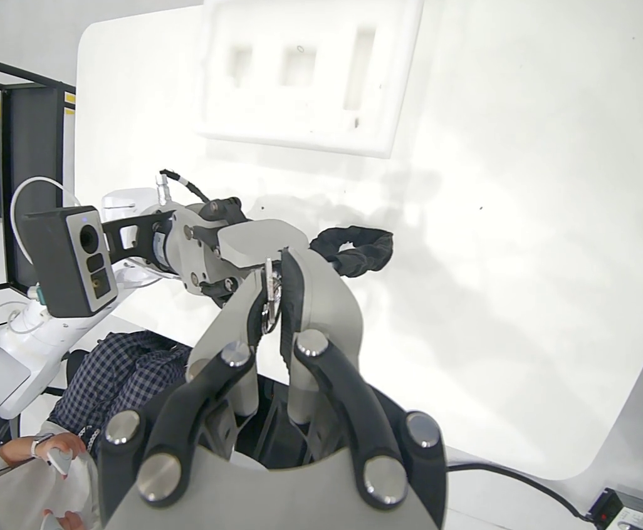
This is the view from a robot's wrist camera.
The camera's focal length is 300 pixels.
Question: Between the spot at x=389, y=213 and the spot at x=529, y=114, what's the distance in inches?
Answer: 7.7 inches

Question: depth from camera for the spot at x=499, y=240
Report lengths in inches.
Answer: 15.6 inches

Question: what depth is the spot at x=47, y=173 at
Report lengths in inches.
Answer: 33.3 inches

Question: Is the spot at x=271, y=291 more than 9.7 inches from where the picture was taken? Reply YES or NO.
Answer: NO

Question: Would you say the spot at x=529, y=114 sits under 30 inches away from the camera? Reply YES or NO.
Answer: YES

